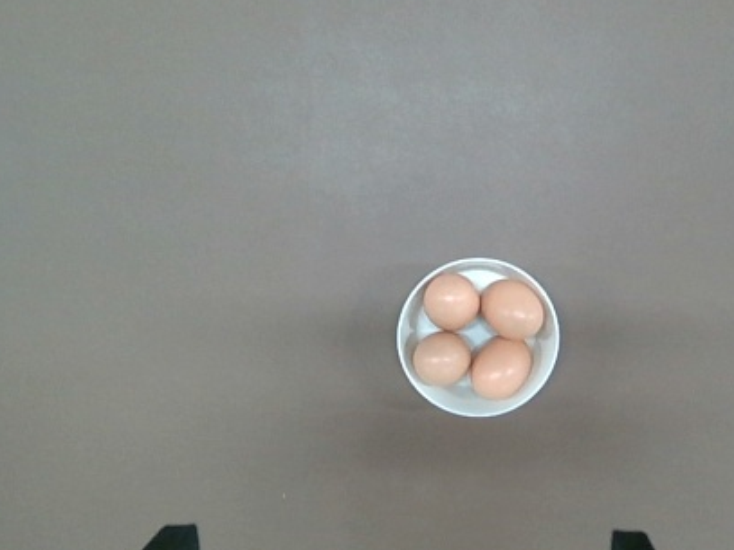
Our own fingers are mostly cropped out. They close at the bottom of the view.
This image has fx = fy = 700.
Q: how far do the fingers have to go forward to get to the bowl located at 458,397
Answer in a sentence.
A: The forward offset of the bowl from the gripper's fingertips along the approach axis is 36.0 cm.
Q: how far do the fingers have to go forward to get to the brown egg located at 502,365
Answer in a sentence.
A: The forward offset of the brown egg located at 502,365 from the gripper's fingertips along the approach axis is 35.0 cm.
Q: How far do I need to slide sideways to line up with the bowl? Answer in a sentence.
A: In the left-right direction, the bowl is displaced from the claw by 1.6 cm to the right.
Q: The gripper must shift which way to line up with the brown egg located at 502,365, left or right? Answer in a sentence.
A: To reach the brown egg located at 502,365, the hand has to go right.
